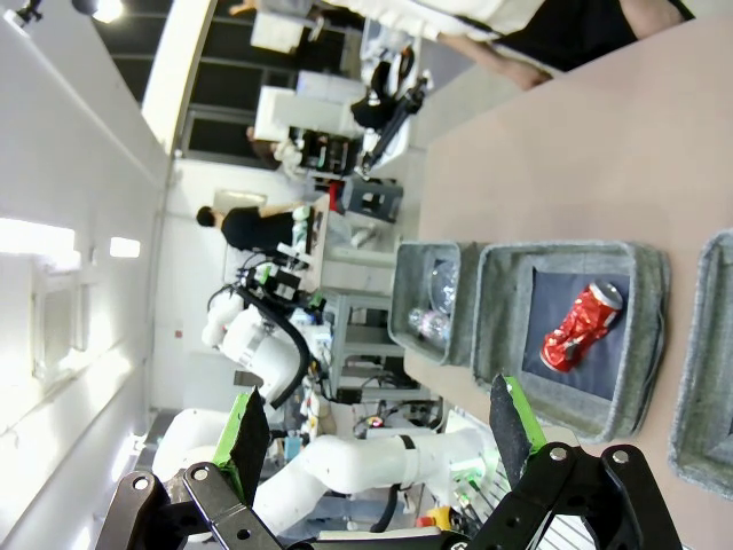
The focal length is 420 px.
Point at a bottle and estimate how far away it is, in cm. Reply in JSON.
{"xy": [431, 323], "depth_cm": 83.7}
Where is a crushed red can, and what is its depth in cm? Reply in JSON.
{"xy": [599, 304], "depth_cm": 43.7}
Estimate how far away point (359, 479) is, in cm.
76.6
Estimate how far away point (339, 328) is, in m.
2.221
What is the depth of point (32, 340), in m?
2.011
